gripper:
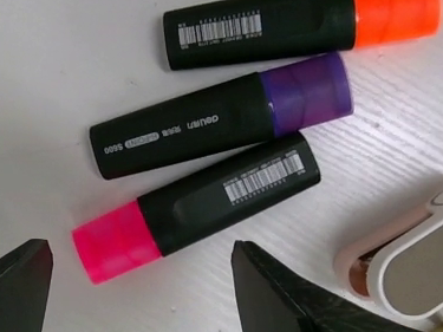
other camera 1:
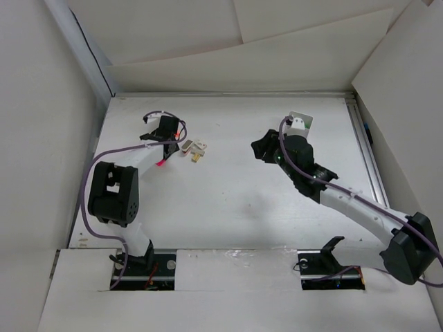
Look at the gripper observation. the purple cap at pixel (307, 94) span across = 3.0 centimeters
